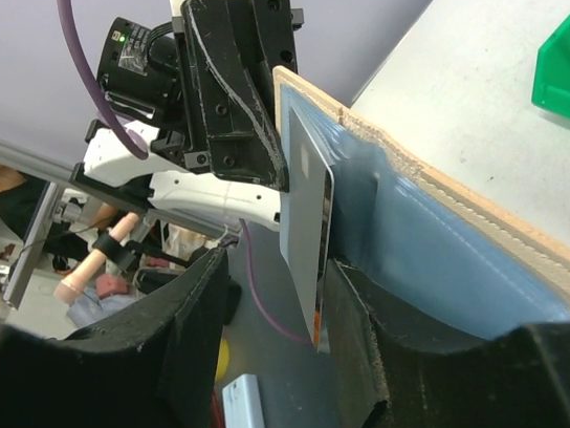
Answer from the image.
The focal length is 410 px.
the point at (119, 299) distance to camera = 260.6 cm
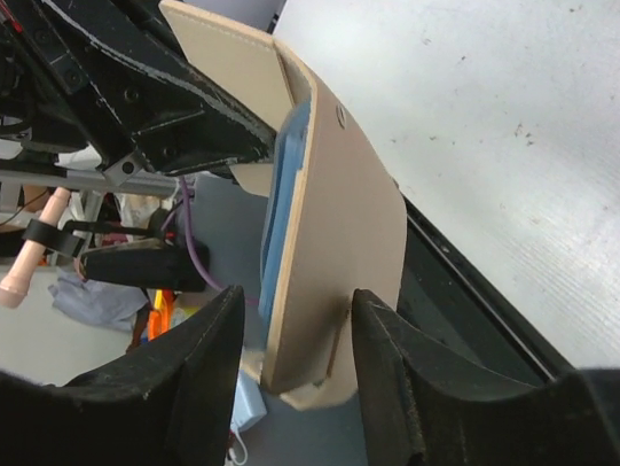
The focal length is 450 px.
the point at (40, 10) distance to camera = 17.8 cm
